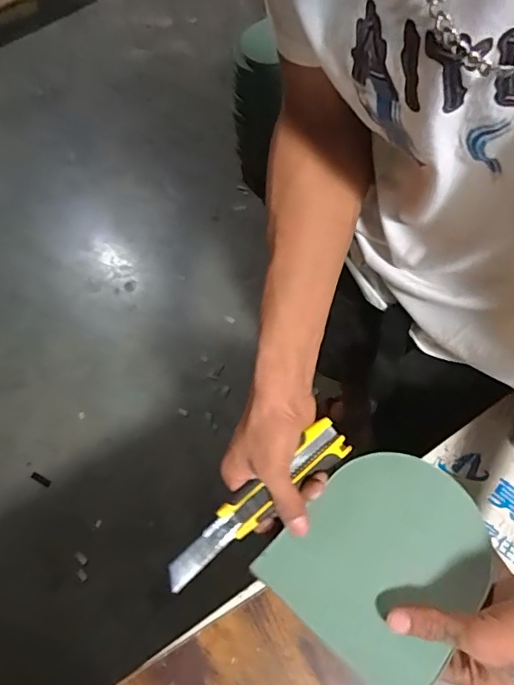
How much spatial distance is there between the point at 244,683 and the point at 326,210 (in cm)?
41.2

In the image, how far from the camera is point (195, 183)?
2.086 m

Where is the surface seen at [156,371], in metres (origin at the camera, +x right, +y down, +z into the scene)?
(-0.294, 0.085, 1.480)

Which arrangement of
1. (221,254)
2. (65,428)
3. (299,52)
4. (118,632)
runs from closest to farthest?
(299,52), (118,632), (65,428), (221,254)

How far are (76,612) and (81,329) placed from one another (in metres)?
0.817

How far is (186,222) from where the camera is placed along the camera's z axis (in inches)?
76.89

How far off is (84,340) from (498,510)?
137.6cm

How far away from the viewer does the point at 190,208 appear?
6.597 ft

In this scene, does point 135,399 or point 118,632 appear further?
point 135,399

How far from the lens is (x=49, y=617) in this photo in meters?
1.216

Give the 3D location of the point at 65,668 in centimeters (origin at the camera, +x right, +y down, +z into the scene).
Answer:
(-44.9, 76.4, 117.9)

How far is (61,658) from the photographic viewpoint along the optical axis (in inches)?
46.73

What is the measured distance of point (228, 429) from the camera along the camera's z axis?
4.842ft

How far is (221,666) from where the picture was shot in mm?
447

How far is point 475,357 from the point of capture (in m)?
0.440

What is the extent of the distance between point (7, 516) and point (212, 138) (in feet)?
5.339

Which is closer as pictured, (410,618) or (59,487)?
(410,618)

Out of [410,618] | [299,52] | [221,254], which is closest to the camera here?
[299,52]

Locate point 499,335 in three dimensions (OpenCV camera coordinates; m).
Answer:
(0.194, -0.005, 0.402)

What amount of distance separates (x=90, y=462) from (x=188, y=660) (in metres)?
1.018

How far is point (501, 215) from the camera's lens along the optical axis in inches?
12.77

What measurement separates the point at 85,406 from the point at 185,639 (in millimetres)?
1112

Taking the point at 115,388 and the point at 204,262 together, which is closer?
the point at 115,388
